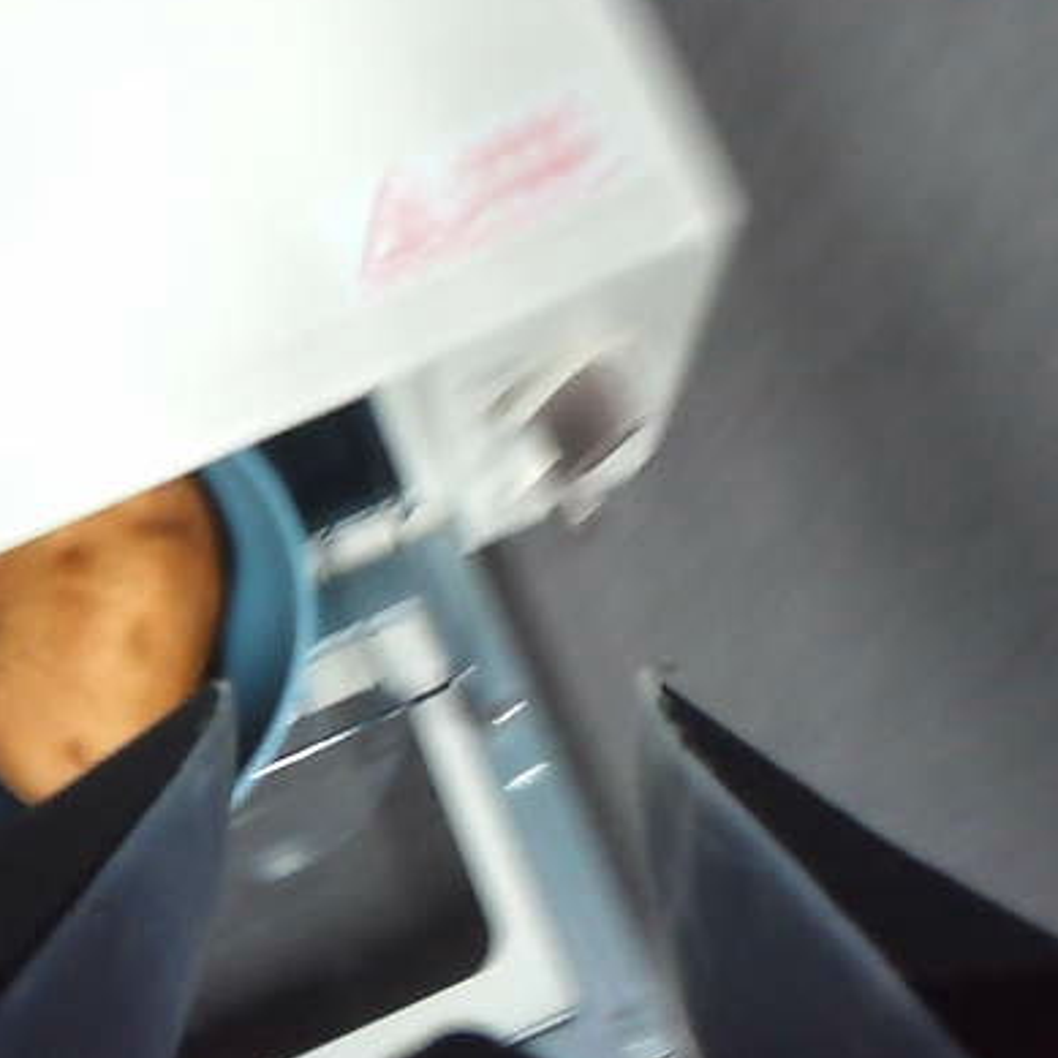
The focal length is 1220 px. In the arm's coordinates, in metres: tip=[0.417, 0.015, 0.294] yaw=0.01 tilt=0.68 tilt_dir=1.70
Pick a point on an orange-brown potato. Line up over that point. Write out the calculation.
Orange-brown potato: pixel (88, 629)
Where the gripper would land: (488, 769)
Offset right in the picture ≈ -0.093 m
Offset up in the picture ≈ 0.034 m
Picture right, in the arm's axes = (cos(yaw), sin(yaw)) = (cos(0.01), sin(0.01)) = (1.000, 0.010)
Picture up, in the arm's axes = (-sin(yaw), cos(yaw)) = (-0.010, 1.000)
Move = offset right × picture right + offset up × picture up = -0.093 × (1.000, 0.010) + 0.034 × (-0.010, 1.000) = (-0.093, 0.033) m
New position = tip + move = (0.417, 0.015) + (-0.093, 0.033) = (0.324, 0.048) m
Distance to move = √((-0.093)² + 0.033²) = 0.099 m
Already lined up (within 0.02 m)? 0.099 ≥ 0.02, so no
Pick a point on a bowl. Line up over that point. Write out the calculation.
Bowl: pixel (270, 564)
Where the gripper would land: (488, 769)
Offset right in the picture ≈ -0.054 m
Offset up in the picture ≈ 0.051 m
Picture right, in the arm's axes = (cos(yaw), sin(yaw)) = (cos(0.01), sin(0.01)) = (1.000, 0.010)
Picture up, in the arm's axes = (-sin(yaw), cos(yaw)) = (-0.010, 1.000)
Move = offset right × picture right + offset up × picture up = -0.054 × (1.000, 0.010) + 0.051 × (-0.010, 1.000) = (-0.055, 0.050) m
New position = tip + move = (0.417, 0.015) + (-0.055, 0.050) = (0.362, 0.065) m
Distance to move = √((-0.055)² + 0.050²) = 0.074 m
Already lined up (within 0.02 m)? 0.074 ≥ 0.02, so no
